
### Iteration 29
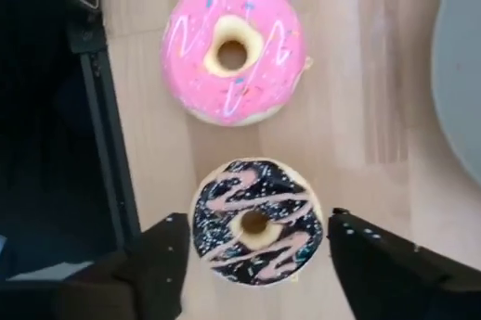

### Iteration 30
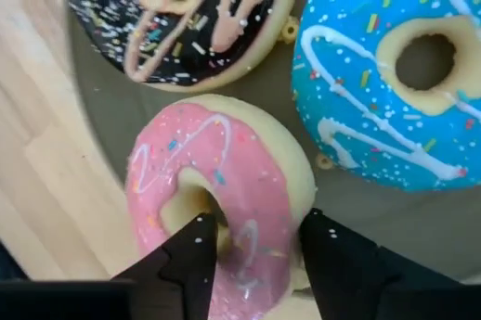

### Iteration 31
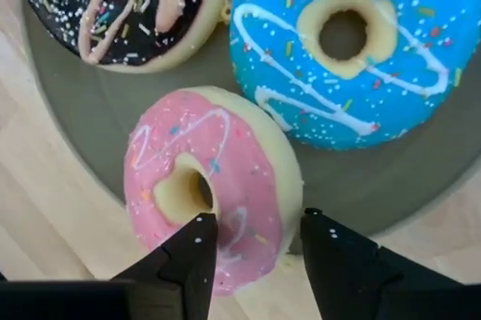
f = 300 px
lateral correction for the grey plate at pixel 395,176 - right
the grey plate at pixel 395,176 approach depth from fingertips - 21 mm
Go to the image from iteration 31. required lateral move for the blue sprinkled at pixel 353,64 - right
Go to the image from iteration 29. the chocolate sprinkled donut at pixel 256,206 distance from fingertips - 65 mm
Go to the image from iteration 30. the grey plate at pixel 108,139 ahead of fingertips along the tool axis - 71 mm
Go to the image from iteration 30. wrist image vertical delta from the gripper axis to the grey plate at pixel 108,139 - 10 mm up
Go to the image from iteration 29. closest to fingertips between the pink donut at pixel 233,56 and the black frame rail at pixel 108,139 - the pink donut
